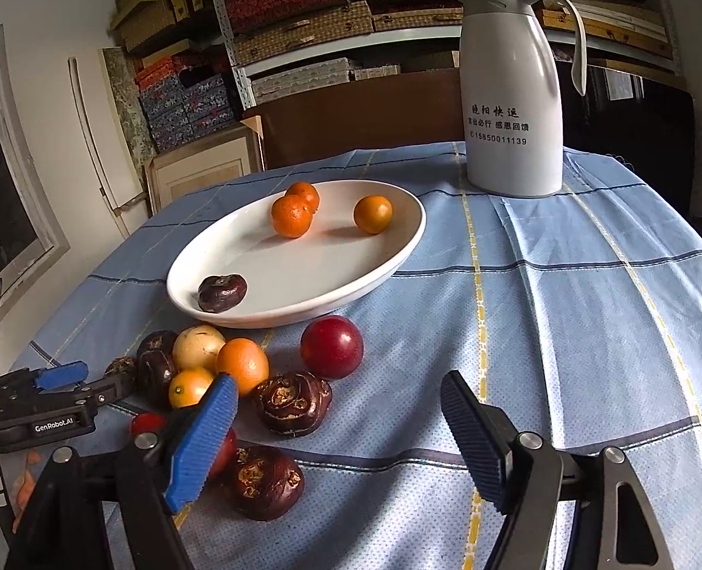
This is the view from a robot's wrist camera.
Q: Depth ordering question: the white jug at 513,92 in front of the red plum at 331,346 relative to the camera?
A: No.
Q: Out of point 121,134 and point 271,312, which one is the farther away?
A: Point 121,134.
Q: Between point 515,473 and point 180,103, what's the distance? A rough figure will do.
A: 66 inches.
Q: From the camera, how far is point 180,103? A rough figure will do.
A: 47 inches.
